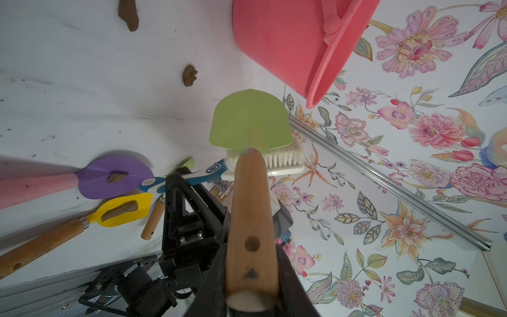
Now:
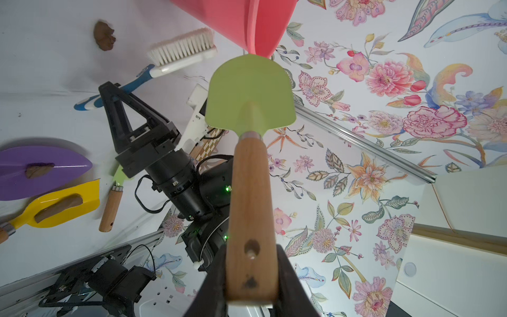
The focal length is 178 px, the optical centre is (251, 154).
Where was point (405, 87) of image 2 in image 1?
[454, 141]
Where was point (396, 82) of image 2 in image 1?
[444, 135]
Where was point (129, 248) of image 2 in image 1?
[155, 259]
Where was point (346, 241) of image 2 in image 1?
[376, 300]
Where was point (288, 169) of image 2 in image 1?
[315, 206]
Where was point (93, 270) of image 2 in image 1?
[124, 274]
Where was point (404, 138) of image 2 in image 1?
[451, 193]
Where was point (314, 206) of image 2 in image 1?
[342, 252]
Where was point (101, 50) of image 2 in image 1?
[184, 86]
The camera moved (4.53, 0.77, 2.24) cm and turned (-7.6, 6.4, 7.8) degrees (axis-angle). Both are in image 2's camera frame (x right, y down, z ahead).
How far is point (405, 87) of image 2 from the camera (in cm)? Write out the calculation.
In image 1: (454, 141)
Lens distortion: small
Corrected for the turn = (454, 141) rotated by (7.6, -6.4, -7.8) degrees = (413, 96)
Disparity in y = 96 − 87 = 9 px, too small to triangulate
Depth by eye ≈ 52.8 cm
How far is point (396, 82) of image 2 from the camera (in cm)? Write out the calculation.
In image 1: (444, 135)
Lens distortion: small
Corrected for the turn = (444, 135) rotated by (7.6, -6.4, -7.8) degrees = (405, 91)
Disparity in x = 405 − 396 = 9 px, too small to triangulate
Depth by eye ≈ 52.8 cm
